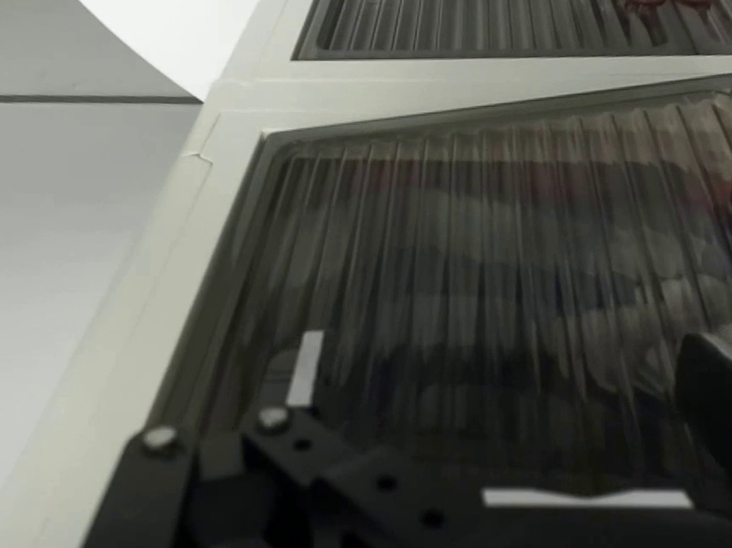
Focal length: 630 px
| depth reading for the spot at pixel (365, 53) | 339 mm |
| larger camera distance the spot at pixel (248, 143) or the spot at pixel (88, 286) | the spot at pixel (88, 286) |
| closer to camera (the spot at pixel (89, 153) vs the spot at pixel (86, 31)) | the spot at pixel (89, 153) |
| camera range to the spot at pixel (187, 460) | 103 mm |
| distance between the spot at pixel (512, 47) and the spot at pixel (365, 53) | 77 mm |
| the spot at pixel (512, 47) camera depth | 326 mm |
